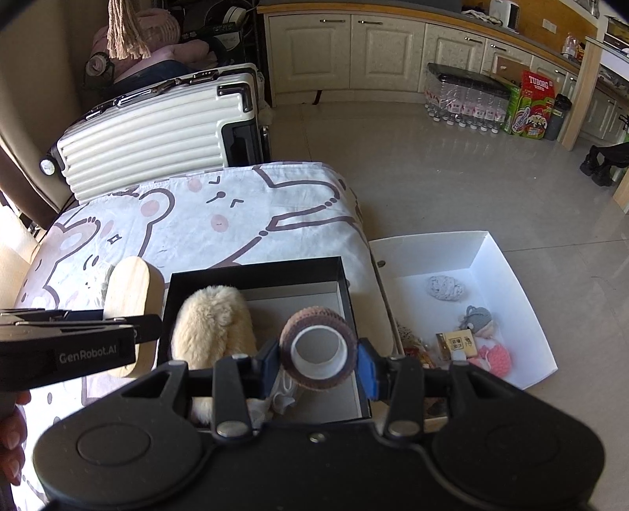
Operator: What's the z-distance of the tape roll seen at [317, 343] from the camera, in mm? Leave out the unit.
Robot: 134
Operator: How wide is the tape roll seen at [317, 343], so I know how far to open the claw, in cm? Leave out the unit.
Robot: 3.5
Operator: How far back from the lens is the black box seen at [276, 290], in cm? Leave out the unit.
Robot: 35.2
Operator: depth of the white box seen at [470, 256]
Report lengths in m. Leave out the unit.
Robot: 0.565
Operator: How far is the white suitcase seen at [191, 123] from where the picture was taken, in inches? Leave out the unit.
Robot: 18.2
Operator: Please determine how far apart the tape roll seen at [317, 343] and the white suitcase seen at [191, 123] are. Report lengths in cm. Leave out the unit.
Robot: 51.7
